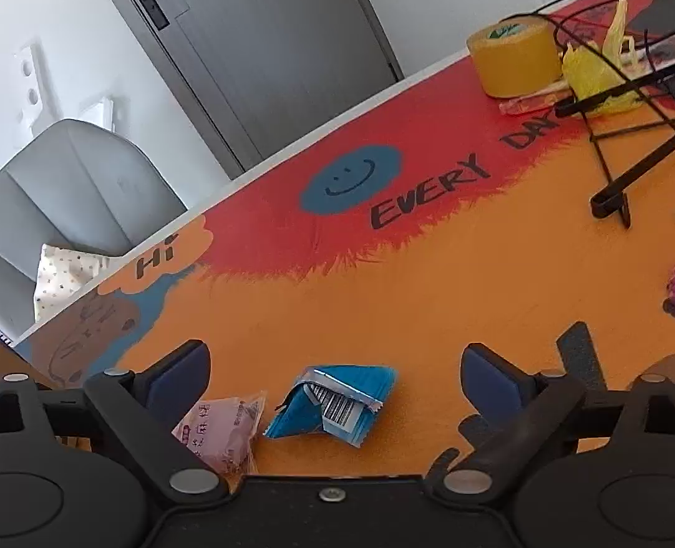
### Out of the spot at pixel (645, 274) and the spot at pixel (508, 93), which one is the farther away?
The spot at pixel (508, 93) is more distant.

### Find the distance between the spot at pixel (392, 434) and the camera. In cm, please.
The spot at pixel (392, 434) sits about 20.8 centimetres away.

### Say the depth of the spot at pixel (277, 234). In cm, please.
Estimated at 37.5 centimetres.

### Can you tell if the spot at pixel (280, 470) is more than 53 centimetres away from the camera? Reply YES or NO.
NO.

